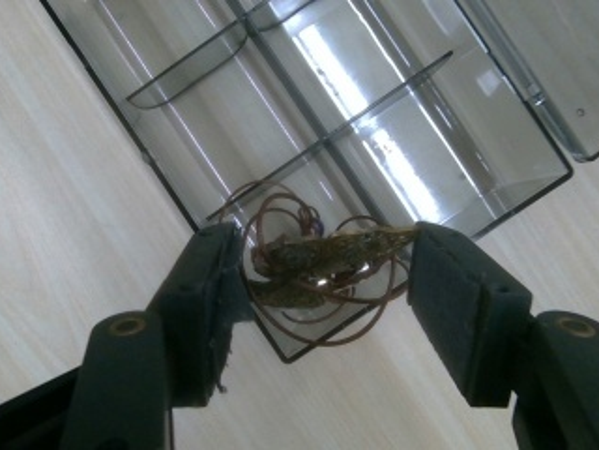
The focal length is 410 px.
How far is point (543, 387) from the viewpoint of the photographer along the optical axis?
61 millimetres

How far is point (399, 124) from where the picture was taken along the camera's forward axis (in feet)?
0.614

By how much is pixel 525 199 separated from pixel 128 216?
167 millimetres

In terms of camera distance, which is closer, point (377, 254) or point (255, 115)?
point (377, 254)

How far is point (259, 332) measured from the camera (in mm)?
191

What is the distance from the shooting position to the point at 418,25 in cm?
18.5

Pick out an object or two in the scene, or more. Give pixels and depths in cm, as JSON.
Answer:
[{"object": "open lid", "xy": [584, 64], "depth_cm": 18.8}]

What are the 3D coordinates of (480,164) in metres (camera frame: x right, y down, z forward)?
(0.082, -0.028, 0.188)

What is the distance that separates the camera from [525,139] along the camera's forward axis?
18.7 cm

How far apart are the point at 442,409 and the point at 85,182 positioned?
0.200m

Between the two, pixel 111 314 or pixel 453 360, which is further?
pixel 111 314

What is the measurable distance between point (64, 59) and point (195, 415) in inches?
7.06

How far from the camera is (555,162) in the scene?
0.152 metres

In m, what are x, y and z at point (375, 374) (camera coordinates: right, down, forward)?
(0.036, 0.070, 0.193)

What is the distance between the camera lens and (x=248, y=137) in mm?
187

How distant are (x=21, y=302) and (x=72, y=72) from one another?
0.113 metres

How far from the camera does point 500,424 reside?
19.5 centimetres
